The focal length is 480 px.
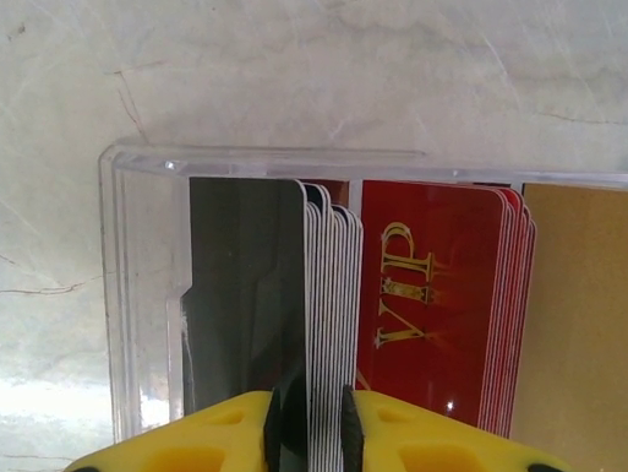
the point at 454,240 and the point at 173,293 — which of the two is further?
the point at 173,293

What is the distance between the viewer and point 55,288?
12.7cm

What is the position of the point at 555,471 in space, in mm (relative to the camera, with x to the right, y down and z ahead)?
(31, 30, 62)

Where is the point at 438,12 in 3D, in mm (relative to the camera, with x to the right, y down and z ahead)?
(38, -68, 146)

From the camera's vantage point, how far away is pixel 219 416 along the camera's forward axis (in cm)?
7.9

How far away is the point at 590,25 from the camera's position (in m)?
0.165

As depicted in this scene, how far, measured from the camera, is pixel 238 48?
0.130 metres

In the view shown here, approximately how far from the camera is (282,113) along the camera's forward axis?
13.7cm

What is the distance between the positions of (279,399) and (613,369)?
0.066 m

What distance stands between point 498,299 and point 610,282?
21 mm

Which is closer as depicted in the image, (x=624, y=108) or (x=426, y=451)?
(x=426, y=451)

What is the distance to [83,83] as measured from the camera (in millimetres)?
120

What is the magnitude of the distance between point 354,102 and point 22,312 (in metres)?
0.110

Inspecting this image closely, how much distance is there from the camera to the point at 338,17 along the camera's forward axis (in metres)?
0.137

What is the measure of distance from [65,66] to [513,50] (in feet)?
0.441

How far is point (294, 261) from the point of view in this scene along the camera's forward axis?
0.276 ft

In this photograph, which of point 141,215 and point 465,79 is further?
point 465,79
